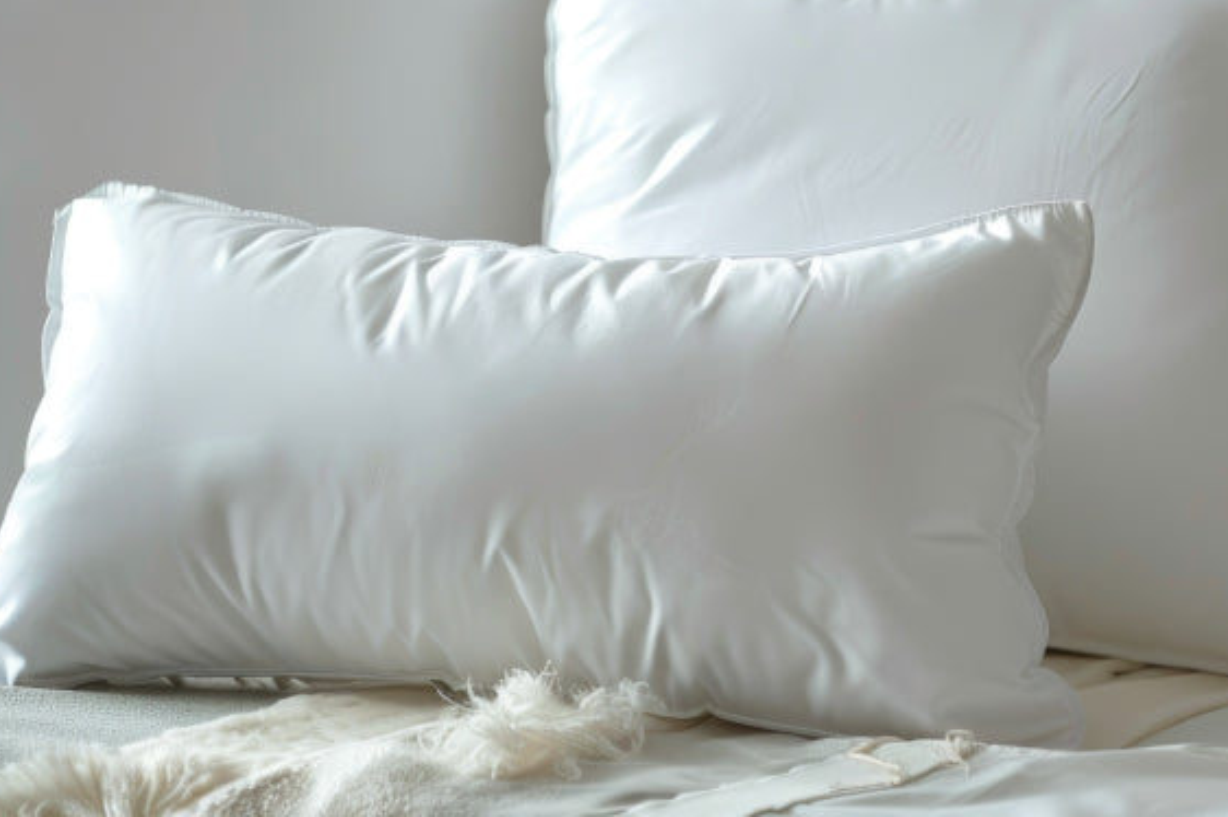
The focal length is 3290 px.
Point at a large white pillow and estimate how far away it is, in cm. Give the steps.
Location: (536, 466)
Edges: (29, 457), (1025, 483)
Span in the image = sqrt((1025 - 29)^2 + (483 - 457)^2) = 996 px
Actual span ≈ 48.9 cm
Distance from the camera = focal length * actual span / span in the image = 3290 * 48.9 / 996 = 161.5 cm
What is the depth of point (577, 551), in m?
1.593
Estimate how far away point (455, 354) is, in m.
1.622
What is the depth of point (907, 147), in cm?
174.6
